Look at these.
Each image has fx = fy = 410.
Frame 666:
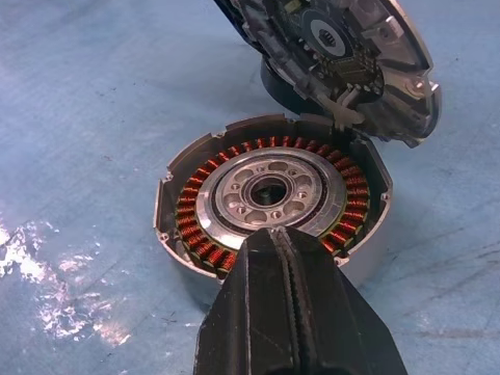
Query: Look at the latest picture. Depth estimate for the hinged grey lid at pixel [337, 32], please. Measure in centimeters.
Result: 13.7 centimeters
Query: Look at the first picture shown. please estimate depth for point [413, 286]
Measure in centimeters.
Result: 15.8 centimeters
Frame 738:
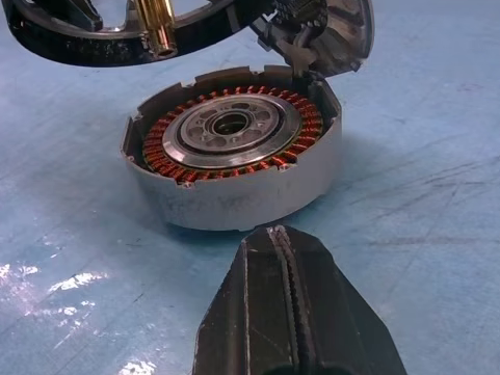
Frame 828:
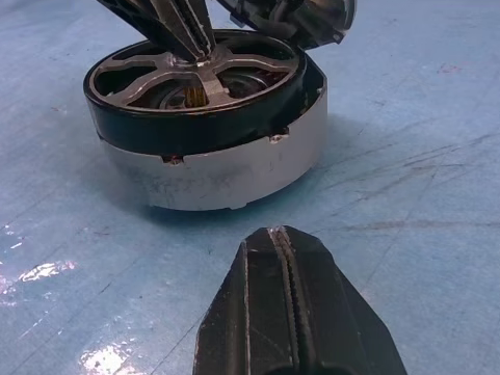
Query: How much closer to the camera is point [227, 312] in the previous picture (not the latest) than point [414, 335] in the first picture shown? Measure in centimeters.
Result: 7.4 centimeters
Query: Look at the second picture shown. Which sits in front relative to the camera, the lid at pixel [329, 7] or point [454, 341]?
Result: Point [454, 341]
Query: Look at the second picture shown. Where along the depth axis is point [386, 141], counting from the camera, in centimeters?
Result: 20.0 centimeters
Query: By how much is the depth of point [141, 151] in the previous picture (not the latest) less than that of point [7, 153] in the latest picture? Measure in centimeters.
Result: 3.7 centimeters
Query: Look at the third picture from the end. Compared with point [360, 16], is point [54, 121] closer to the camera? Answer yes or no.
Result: No
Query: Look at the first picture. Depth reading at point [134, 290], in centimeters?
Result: 17.7 centimeters
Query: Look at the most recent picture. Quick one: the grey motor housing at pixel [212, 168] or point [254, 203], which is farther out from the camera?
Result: Point [254, 203]
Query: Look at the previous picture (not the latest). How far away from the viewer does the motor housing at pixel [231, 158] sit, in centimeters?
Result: 16.1 centimeters
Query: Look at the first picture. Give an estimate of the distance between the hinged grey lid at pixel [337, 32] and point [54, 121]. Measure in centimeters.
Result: 23.3 centimeters
